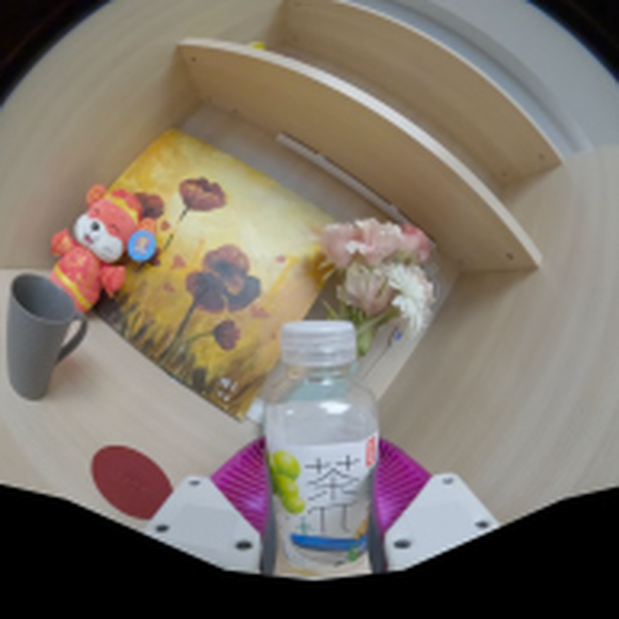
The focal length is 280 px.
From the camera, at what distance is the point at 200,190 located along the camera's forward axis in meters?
0.473

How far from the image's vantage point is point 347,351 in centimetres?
12.5

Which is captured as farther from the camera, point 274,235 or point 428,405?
point 274,235

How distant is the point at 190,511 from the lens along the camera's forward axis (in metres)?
0.070

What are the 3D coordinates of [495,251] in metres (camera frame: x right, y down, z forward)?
(0.322, -0.106, 0.403)

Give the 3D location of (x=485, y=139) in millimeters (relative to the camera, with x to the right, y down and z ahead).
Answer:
(426, -427, 482)

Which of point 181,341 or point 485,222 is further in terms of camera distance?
point 181,341

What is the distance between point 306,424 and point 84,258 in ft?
1.454

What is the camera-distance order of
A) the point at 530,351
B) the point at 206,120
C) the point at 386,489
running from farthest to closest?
the point at 206,120, the point at 530,351, the point at 386,489

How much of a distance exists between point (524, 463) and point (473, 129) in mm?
697

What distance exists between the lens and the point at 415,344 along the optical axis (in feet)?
1.905

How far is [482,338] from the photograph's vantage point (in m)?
0.391

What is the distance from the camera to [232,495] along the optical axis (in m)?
0.086

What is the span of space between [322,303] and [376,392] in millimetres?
229

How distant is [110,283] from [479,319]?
0.622 metres

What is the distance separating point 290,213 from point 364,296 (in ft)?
0.705

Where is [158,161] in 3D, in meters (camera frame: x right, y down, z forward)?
(-0.316, -0.315, 0.464)

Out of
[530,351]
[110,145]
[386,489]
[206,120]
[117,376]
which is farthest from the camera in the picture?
[206,120]

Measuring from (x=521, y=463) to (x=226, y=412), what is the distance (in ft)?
1.451

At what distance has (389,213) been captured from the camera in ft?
1.779

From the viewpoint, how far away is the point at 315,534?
104 mm

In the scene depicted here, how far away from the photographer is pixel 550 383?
0.724 ft

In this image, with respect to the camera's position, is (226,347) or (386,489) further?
(226,347)
